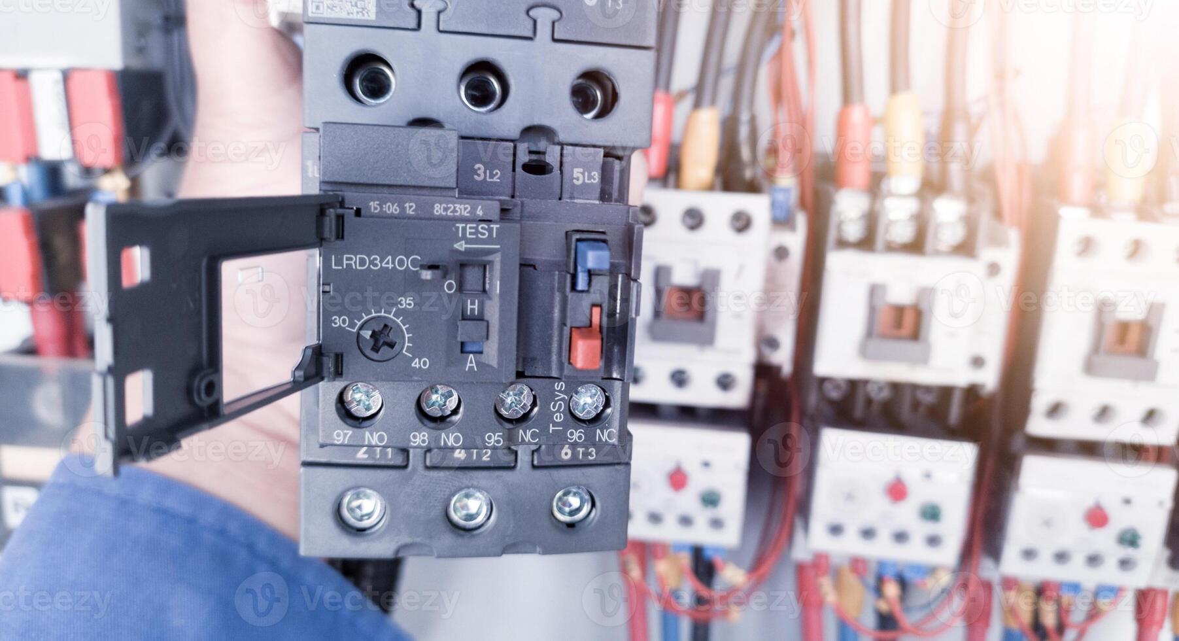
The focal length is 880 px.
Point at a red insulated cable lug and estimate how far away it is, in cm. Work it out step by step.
Location: (660, 135)
Edges: (656, 177), (665, 92)
Apparent size = √((665 − 656)² + (177 − 92)²) = 85 px
Physical size ≈ 2.9 cm
Distance = focal length × physical size ÷ apparent size = 880 × 2.9 ÷ 85 = 30.0 cm
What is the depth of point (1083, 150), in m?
0.294
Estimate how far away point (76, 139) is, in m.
0.308
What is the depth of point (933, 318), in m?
0.293
